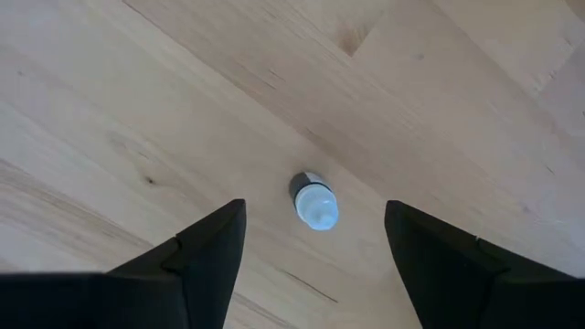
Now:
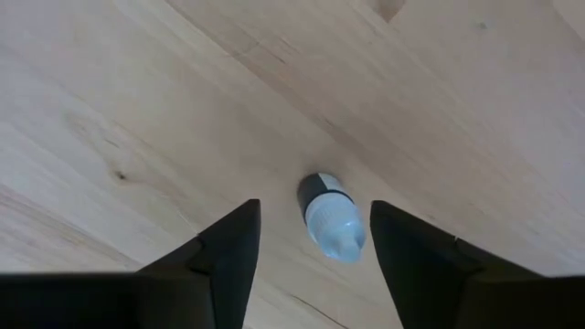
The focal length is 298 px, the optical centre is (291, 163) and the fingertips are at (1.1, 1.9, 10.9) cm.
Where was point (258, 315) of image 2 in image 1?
[257, 290]
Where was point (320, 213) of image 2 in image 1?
[305, 199]
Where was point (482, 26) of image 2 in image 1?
[420, 56]
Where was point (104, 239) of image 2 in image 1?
[135, 232]
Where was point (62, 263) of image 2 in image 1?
[101, 253]
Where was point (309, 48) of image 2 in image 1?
[292, 77]
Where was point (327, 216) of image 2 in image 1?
[310, 198]
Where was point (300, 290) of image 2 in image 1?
[292, 267]
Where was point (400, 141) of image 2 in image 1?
[368, 144]
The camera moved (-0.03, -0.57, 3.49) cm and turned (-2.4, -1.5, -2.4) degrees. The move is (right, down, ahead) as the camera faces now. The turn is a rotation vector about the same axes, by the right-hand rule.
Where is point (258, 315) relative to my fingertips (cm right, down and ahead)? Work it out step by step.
In image 1: (257, 290)
Lens distortion: small
Corrected for the turn = (257, 290) rotated by (2.4, 1.5, 2.4) degrees = (260, 274)
Disparity in y = 274 − 315 = -41 px
Pixels from centre = 274 − 163 = 111 px
Depth = (focal length × move down − pixels from centre × move ahead) / disparity = (298 × (-0.57) − 111 × 3.49) / (-41) = (-169.86 − 387.39) / (-41) = -557.25 / (-41) = 13.6 cm
Right of the camera = (x − centre x) × depth / focal length = (258 − 291) × 13.6 / 298 = -1.5 cm
Down from the camera = (y − centre y) × depth / focal length = (315 − 163) × 13.6 / 298 = 6.9 cm
From the fingertips = (right, down, depth) − fingertips = (-1.5, 6.9, 13.6) − (1.1, 1.9, 10.9) = (-2.6, 5.0, 2.7) cm
If I closed now, would that point be between the fingertips? no
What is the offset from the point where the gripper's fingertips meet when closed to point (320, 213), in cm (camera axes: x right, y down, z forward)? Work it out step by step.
In image 1: (305, 199)
Lens distortion: small
Corrected for the turn = (305, 199) rotated by (2.4, 1.5, 2.4) degrees = (311, 187)
Disparity in y = 187 − 213 = -26 px
Pixels from centre = 187 − 163 = 24 px
Depth = (focal length × move down − pixels from centre × move ahead) / disparity = (298 × (-0.57) − 24 × 3.49) / (-26) = (-169.86 − 83.76) / (-26) = -253.62 / (-26) = 9.8 cm
Right of the camera = (x − centre x) × depth / focal length = (320 − 291) × 9.8 / 298 = 1.0 cm
Down from the camera = (y − centre y) × depth / focal length = (213 − 163) × 9.8 / 298 = 1.6 cm
From the fingertips = (right, down, depth) − fingertips = (1.0, 1.6, 9.8) − (1.1, 1.9, 10.9) = (-0.1, -0.3, -1.1) cm
If I closed now, would that point be between the fingertips? yes
